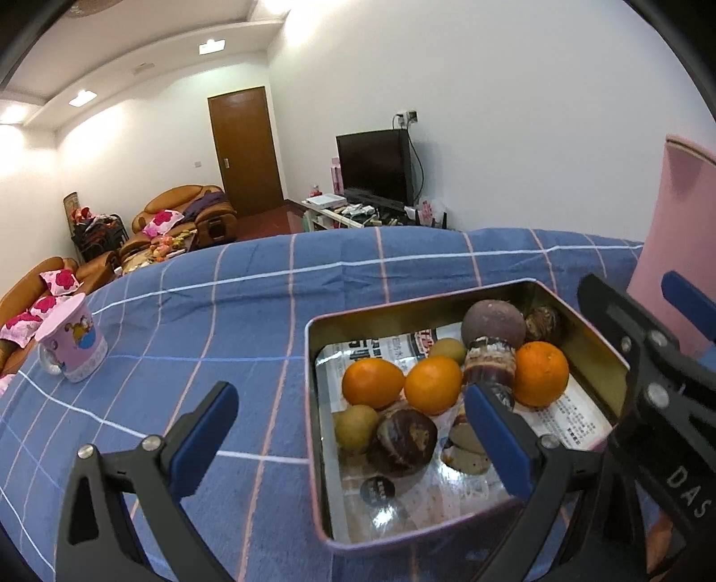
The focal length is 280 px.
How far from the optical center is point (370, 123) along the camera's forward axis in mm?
1618

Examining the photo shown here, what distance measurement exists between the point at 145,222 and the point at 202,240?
39.89 inches

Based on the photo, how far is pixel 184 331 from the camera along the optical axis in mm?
260

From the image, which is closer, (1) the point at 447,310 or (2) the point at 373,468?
(2) the point at 373,468

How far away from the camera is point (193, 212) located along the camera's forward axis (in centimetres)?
280.4

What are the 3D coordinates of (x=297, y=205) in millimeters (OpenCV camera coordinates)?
(-784, -1495, 3837)

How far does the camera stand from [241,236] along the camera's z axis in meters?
3.19

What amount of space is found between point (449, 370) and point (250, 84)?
4647 millimetres

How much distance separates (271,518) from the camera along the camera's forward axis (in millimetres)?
115

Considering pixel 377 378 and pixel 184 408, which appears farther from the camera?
pixel 184 408

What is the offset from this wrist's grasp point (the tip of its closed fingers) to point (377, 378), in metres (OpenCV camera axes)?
(0.016, 0.009, 0.031)

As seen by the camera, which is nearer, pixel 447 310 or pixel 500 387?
pixel 500 387

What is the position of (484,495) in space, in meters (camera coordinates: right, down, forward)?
(0.074, 0.104, 0.111)

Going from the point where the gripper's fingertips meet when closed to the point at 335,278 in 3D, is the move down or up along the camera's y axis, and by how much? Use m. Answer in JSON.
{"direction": "up", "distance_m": 0.060}

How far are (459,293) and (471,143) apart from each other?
121.0 centimetres

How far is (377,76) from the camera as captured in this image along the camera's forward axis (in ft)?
4.33

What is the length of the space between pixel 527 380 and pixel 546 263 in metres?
0.16

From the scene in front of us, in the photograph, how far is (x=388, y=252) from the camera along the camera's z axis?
0.26 metres

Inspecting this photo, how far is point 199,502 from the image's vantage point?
119 millimetres

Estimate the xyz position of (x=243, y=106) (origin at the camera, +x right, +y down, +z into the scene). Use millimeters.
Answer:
(-1597, -2979, 3064)

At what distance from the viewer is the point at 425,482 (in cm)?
12.7

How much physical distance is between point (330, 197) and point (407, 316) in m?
2.05

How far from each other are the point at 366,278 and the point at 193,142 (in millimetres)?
4252

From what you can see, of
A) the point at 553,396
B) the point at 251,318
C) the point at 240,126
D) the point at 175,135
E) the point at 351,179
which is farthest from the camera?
the point at 240,126

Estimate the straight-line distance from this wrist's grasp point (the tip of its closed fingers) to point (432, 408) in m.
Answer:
0.06

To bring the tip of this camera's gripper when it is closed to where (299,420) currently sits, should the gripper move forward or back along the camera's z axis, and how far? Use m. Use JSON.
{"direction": "forward", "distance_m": 0.043}

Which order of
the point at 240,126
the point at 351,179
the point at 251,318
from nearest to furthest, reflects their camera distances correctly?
the point at 251,318 → the point at 351,179 → the point at 240,126
